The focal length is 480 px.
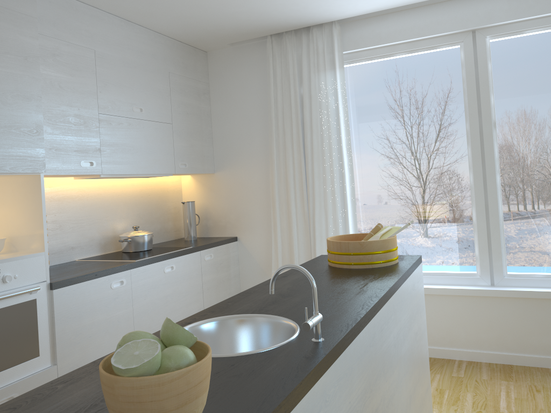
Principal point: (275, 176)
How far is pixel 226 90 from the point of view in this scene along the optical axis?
4427mm

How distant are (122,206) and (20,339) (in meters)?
1.61

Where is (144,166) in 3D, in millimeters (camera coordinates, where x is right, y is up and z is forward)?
(-995, 72, 3615)

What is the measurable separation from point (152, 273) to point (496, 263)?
98.5 inches

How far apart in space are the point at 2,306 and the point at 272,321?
60.1 inches

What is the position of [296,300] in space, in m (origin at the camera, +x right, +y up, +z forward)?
(0.08, -0.48, 1.83)

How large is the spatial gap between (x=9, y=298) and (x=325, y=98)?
2.65 meters

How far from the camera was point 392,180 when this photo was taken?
3.87 metres

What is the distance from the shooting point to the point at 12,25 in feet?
8.12

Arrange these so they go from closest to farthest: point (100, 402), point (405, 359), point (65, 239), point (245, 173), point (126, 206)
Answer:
point (100, 402) → point (405, 359) → point (65, 239) → point (126, 206) → point (245, 173)

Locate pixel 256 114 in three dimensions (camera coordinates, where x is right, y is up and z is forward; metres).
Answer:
(-0.17, 0.56, 4.30)

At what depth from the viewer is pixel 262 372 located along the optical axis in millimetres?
1146

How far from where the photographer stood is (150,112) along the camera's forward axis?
12.2 ft

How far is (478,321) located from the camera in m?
3.52

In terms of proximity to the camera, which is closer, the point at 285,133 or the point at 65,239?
the point at 65,239

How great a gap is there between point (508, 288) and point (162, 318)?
2.49m

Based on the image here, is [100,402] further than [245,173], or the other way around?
[245,173]

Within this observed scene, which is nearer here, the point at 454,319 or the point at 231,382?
the point at 231,382

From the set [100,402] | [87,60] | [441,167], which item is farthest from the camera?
[441,167]

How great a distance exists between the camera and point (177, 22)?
3.68m

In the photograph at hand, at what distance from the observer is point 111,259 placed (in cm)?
336

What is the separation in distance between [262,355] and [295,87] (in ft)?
10.0

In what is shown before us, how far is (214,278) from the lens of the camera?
402cm
